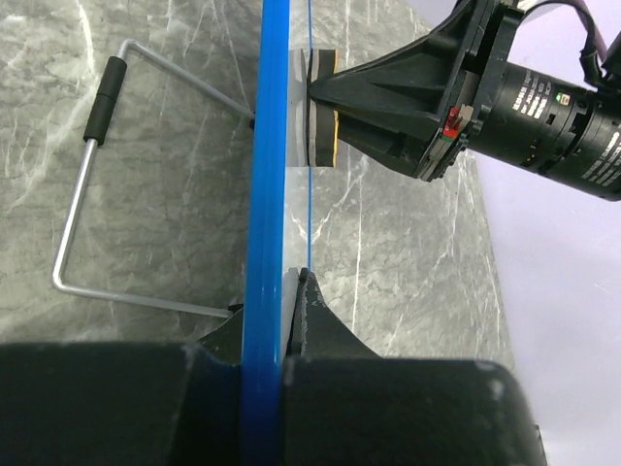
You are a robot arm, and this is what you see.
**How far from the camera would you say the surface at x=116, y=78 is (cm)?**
Roughly 21.9cm.

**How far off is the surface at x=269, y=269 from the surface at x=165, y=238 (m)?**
My estimate is 0.180m.

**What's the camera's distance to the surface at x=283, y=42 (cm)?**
Estimated at 8.0cm.

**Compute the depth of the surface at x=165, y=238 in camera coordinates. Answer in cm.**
22.8cm or so.

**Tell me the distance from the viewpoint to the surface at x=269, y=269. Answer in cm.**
The surface at x=269, y=269 sits about 6.7cm away.

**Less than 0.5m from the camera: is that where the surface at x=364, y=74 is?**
Yes

